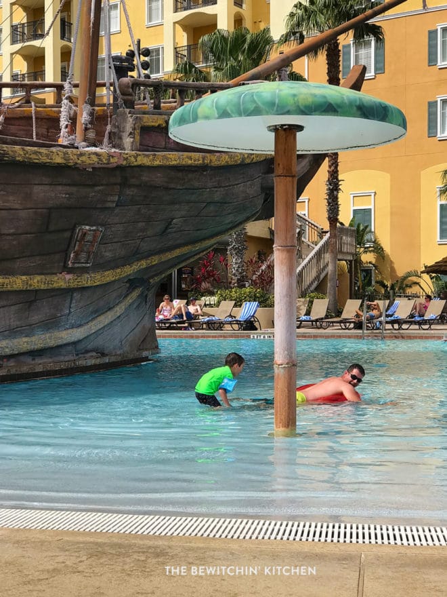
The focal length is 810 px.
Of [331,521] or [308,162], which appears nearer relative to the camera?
[331,521]

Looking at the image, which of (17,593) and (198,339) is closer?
(17,593)

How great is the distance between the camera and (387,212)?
108 feet

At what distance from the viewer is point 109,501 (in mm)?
4602

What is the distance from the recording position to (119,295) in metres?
12.6

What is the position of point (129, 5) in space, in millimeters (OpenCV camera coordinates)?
(-4603, -14238, 39531)

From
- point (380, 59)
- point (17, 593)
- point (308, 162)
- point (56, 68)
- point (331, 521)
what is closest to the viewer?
point (17, 593)

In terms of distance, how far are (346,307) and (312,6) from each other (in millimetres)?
9768

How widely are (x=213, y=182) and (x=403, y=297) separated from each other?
69.7ft

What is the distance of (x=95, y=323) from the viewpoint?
1209 centimetres

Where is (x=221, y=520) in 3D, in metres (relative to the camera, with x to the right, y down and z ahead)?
(-0.01, 1.06, 3.88)

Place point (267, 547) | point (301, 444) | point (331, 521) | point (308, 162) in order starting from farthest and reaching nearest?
point (308, 162), point (301, 444), point (331, 521), point (267, 547)

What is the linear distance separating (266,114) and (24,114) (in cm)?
854

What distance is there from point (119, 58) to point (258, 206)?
3210 millimetres

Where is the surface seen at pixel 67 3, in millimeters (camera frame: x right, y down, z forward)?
(-7900, -14927, 41062)

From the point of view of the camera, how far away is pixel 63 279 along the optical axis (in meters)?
11.0

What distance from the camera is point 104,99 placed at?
38.7 m

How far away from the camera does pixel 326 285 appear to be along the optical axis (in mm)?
30953

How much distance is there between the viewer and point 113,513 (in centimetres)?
405

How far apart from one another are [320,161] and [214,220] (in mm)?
2299

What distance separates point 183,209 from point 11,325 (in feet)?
9.82

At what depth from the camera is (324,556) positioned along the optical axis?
3.17 m

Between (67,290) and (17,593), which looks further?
(67,290)
